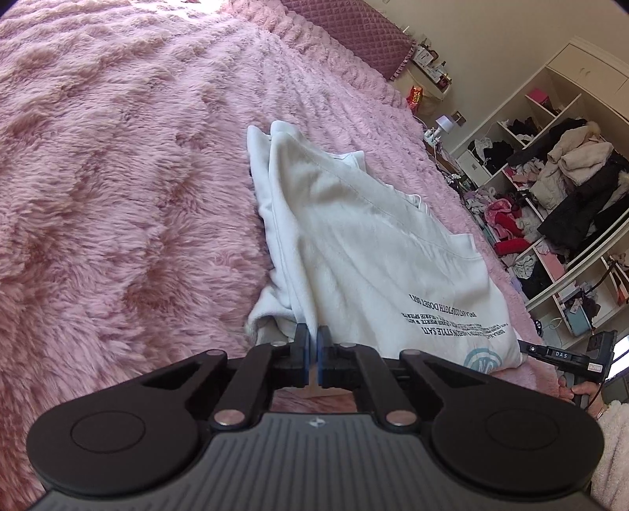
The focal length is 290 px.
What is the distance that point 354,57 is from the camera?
1.487 metres

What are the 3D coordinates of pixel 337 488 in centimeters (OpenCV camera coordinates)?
(0.4, 3.9, 3.9)

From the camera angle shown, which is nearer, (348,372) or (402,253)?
(348,372)

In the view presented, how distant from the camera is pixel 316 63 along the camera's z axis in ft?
3.809

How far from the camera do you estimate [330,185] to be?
0.294m

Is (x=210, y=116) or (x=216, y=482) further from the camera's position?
(x=210, y=116)

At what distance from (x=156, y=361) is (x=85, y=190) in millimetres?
106

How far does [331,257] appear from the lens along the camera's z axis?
219mm

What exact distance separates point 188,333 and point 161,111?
199 mm

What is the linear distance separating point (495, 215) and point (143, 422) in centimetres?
258.2

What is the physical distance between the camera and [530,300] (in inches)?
64.62

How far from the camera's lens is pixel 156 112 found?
0.665 feet

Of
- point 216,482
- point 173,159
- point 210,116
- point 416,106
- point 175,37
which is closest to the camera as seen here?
point 216,482

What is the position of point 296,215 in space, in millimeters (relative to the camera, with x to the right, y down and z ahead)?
(-16, -37, 233)

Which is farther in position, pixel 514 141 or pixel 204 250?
pixel 514 141

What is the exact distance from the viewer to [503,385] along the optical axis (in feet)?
0.209

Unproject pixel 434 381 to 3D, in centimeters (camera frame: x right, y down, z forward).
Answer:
(3.3, 3.4, 7.3)

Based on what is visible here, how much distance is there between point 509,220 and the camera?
6.488 feet

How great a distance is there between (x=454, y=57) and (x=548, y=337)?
2.378 m

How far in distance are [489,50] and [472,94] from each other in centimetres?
48.6

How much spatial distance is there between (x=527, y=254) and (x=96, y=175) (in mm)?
2433

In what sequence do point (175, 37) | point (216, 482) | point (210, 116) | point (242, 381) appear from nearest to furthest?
point (216, 482)
point (242, 381)
point (210, 116)
point (175, 37)

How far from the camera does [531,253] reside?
1799mm
